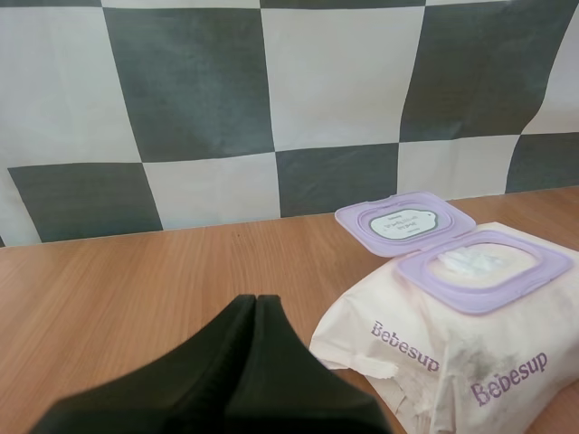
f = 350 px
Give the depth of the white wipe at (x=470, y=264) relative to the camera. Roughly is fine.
The white wipe at (x=470, y=264) has a depth from the camera of 233 mm.

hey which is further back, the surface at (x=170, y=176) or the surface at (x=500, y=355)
For the surface at (x=170, y=176) versus the surface at (x=500, y=355), the deeper object is the surface at (x=170, y=176).

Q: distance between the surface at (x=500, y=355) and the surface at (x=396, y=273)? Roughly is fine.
The surface at (x=396, y=273) lies at a distance from the surface at (x=500, y=355) of about 74 mm.

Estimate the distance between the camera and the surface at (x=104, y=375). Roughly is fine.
The surface at (x=104, y=375) sits 266 mm from the camera.

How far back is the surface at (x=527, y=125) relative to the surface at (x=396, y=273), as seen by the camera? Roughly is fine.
The offset in depth of the surface at (x=527, y=125) relative to the surface at (x=396, y=273) is 193 mm.

